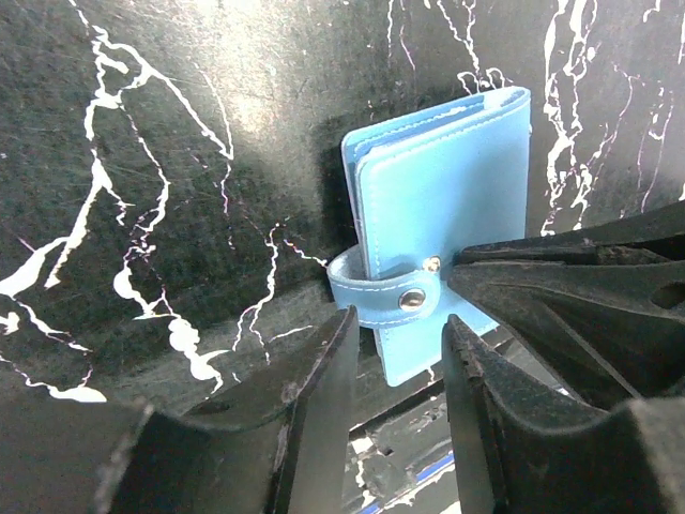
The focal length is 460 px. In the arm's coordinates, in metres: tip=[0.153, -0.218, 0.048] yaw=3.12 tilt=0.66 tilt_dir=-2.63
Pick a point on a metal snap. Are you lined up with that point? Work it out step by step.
Metal snap: at (413, 297)
Spot straight below the gripper: (379, 299)
Gap right in the image ≈ 0.011 m
Gap up in the image ≈ 0.000 m
Image right, in the arm's axes = (cos(yaw), sin(yaw)) = (cos(3.12), sin(3.12)) = (-1.000, 0.022)
Image up, in the arm's axes = (-sin(yaw), cos(yaw)) = (-0.022, -1.000)
Move = gap right * image right + gap up * image up = 0.011 * (-1.000, 0.022) + 0.000 * (-0.022, -1.000) = (-0.011, 0.000) m
Target = tip + move = (0.153, -0.218) + (-0.011, 0.000) = (0.142, -0.218) m
Length of the move = sqrt((-0.011)^2 + 0.000^2) = 0.011 m
Lined up (within 0.02 m)? 0.011 < 0.02, so yes
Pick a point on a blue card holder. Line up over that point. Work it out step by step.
Blue card holder: at (436, 163)
Spot straight below the gripper: (379, 299)
Gap right in the image ≈ 0.025 m
Gap up in the image ≈ 0.043 m
Image right, in the arm's axes = (cos(yaw), sin(yaw)) = (cos(3.12), sin(3.12)) = (-1.000, 0.022)
Image up, in the arm's axes = (-sin(yaw), cos(yaw)) = (-0.022, -1.000)
Move = gap right * image right + gap up * image up = 0.025 * (-1.000, 0.022) + 0.043 * (-0.022, -1.000) = (-0.026, -0.042) m
Target = tip + move = (0.153, -0.218) + (-0.026, -0.042) = (0.127, -0.260) m
Length of the move = sqrt((-0.026)^2 + (-0.042)^2) = 0.049 m
Lined up before the move (within 0.02 m)? 0.049 >= 0.02, so no
